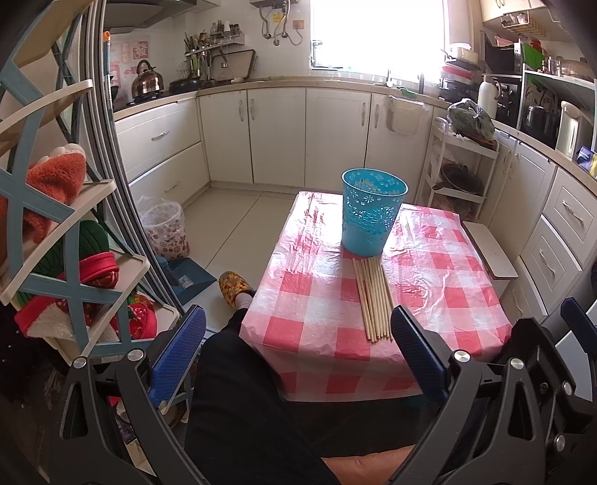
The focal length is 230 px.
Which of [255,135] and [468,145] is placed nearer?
[468,145]

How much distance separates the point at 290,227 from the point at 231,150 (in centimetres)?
115.4

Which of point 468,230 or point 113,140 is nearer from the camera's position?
point 113,140

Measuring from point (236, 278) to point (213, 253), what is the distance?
1.134ft

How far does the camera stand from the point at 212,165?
61.03 inches

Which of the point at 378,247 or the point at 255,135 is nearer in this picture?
the point at 378,247

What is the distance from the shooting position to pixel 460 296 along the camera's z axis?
1.255ft

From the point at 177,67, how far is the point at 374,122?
172.4cm

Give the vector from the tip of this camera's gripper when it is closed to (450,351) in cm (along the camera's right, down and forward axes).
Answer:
(6.1, 0.8, -6.2)

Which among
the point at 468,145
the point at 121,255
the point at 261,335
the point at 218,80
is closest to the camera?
the point at 261,335

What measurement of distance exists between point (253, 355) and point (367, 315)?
20.4cm

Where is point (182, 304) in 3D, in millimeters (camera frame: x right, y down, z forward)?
(-481, 262, 859)

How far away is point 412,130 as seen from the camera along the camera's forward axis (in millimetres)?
1015

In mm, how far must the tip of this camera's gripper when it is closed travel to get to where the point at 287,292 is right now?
285

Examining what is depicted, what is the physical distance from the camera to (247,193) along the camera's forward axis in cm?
162.5

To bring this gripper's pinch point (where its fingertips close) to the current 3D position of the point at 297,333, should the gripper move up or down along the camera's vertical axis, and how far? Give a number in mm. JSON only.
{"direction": "down", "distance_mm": 108}

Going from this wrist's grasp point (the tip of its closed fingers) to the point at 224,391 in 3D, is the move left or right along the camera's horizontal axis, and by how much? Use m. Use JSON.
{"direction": "left", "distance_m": 0.103}

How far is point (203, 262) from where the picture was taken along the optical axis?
1089 millimetres

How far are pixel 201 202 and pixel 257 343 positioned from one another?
1429 mm

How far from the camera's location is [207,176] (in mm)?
1598

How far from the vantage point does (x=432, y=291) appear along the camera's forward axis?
1.323 ft

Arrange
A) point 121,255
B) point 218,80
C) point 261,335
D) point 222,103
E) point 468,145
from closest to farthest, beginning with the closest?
point 261,335, point 121,255, point 468,145, point 222,103, point 218,80

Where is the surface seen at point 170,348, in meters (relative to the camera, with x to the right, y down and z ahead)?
(-0.050, 0.042, 0.075)

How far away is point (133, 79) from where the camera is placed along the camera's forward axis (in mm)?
1016

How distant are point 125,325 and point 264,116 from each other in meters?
1.329

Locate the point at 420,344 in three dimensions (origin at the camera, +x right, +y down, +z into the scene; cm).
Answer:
(5.1, 4.2, 7.9)

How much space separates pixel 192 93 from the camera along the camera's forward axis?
1.161m
